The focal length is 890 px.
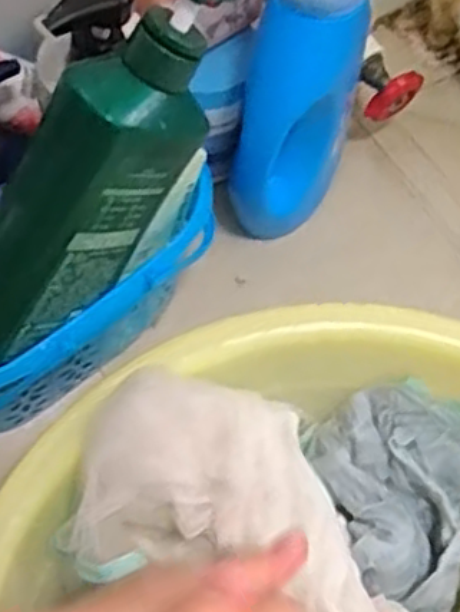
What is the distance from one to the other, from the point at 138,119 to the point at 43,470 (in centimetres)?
17.6

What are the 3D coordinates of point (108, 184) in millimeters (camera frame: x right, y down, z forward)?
(-60, -60, 441)

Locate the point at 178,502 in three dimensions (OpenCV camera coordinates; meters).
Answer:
(-0.025, 0.096, 0.425)

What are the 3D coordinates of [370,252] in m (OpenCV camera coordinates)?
(0.111, -0.041, 0.707)

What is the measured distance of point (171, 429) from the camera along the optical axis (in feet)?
1.406

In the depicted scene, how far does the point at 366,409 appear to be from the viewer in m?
0.505

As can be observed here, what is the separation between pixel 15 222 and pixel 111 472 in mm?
153

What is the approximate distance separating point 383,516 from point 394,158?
36.6 centimetres

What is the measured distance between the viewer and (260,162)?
61.4 cm

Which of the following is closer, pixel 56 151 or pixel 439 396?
pixel 56 151

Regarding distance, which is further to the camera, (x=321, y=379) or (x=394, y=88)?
(x=394, y=88)

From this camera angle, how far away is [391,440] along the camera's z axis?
0.498m

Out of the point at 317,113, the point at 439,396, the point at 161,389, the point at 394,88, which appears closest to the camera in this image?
the point at 161,389

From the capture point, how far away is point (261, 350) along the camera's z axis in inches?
18.73

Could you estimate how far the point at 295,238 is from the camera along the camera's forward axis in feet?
2.354

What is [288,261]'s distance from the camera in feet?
2.321

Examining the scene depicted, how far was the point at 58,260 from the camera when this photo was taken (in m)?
0.465

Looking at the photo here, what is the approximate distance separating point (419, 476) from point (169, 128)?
234mm

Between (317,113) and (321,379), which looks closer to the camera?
(321,379)

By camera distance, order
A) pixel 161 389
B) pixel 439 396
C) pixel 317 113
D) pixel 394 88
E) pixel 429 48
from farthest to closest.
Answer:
1. pixel 429 48
2. pixel 394 88
3. pixel 317 113
4. pixel 439 396
5. pixel 161 389

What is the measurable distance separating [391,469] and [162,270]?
180mm

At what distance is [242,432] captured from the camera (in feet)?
1.477

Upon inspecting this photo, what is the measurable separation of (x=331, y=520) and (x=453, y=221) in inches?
13.73
